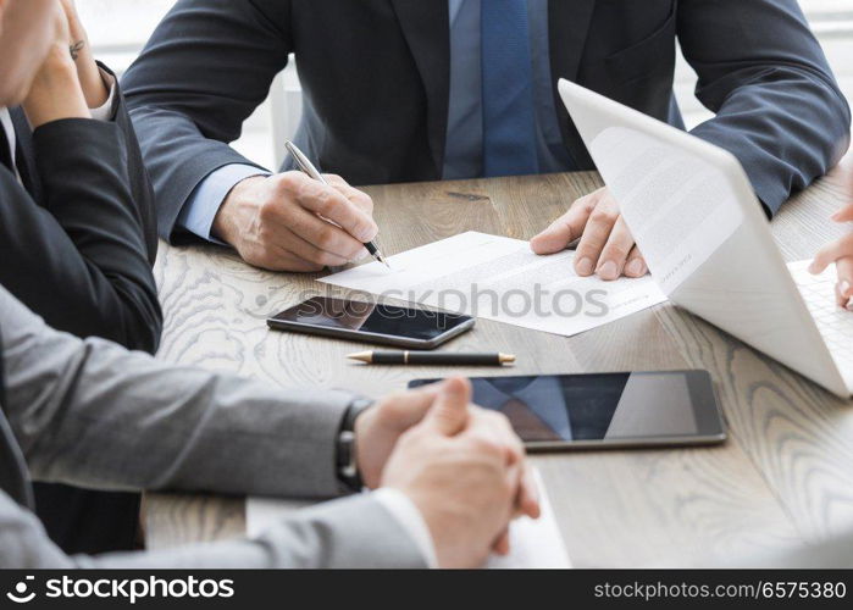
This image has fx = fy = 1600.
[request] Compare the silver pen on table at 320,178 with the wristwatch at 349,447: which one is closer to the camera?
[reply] the wristwatch
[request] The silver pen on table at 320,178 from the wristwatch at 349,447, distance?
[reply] approximately 1.6 feet
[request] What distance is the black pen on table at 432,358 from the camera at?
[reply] approximately 4.1 feet
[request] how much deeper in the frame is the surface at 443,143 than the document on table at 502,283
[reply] approximately 1.6 feet
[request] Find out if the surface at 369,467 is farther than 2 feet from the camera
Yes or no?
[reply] yes
